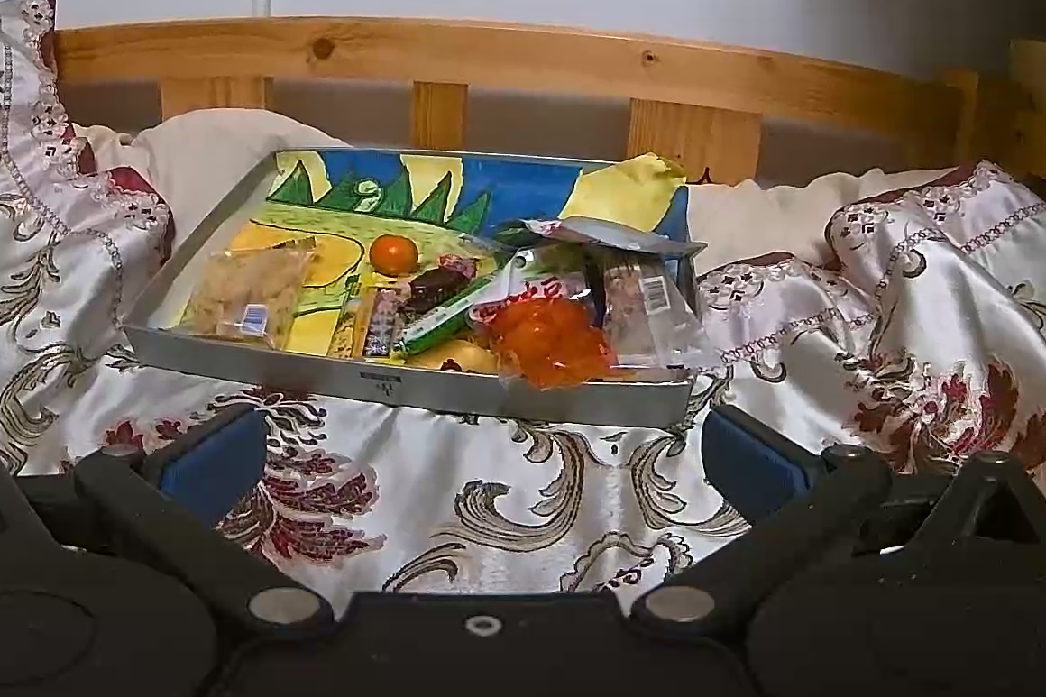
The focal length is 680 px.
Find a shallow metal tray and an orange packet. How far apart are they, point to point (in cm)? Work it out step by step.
Shallow metal tray: at (386, 383), depth ≈ 36.3 cm
Orange packet: at (548, 343), depth ≈ 36.1 cm
Offset across the image ≈ 9.1 cm
Depth offset = 36.3 - 36.1 = 0.2 cm
Total distance = √(offset across the image² + depth offset²) = √(9.1² + 0.2²) = 9.1 cm
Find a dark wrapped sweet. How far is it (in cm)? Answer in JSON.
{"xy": [440, 284], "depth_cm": 43.9}
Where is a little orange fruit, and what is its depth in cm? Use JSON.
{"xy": [394, 253], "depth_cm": 46.4}
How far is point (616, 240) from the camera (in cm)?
40.5
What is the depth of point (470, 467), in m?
0.318
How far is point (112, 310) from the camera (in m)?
0.423
